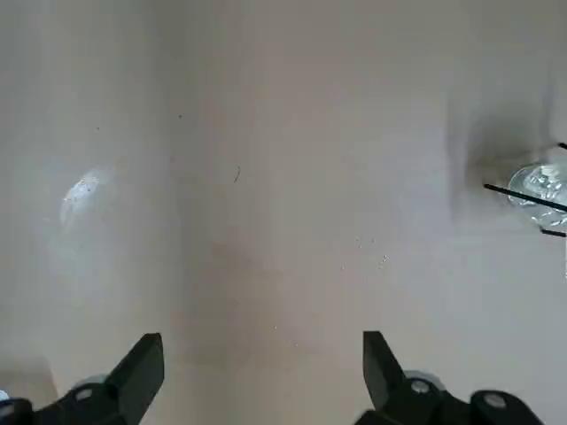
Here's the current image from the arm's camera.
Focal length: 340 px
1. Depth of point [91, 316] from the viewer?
48.8 cm
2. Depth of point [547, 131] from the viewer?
42.8 cm
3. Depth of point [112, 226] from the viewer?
45.2 cm
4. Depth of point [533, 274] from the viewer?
48.3 cm
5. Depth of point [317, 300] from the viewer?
48.9 cm
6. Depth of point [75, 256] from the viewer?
46.2 cm
